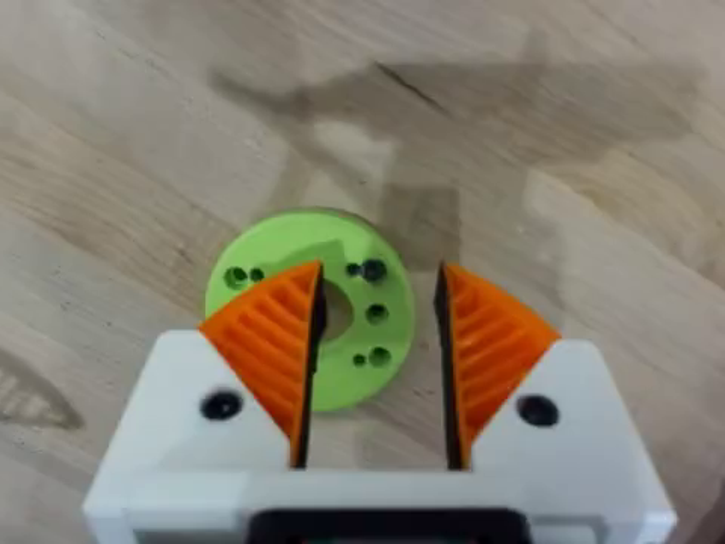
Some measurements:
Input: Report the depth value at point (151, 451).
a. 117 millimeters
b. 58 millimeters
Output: a
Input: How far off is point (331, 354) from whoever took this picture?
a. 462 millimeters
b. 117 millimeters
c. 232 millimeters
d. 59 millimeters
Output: c
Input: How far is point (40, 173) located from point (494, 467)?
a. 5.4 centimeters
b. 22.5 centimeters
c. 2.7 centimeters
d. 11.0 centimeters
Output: b
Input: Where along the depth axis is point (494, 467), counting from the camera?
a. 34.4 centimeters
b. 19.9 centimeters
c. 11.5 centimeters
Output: c
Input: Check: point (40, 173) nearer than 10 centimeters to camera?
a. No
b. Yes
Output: a
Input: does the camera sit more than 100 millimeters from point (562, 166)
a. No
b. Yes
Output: b
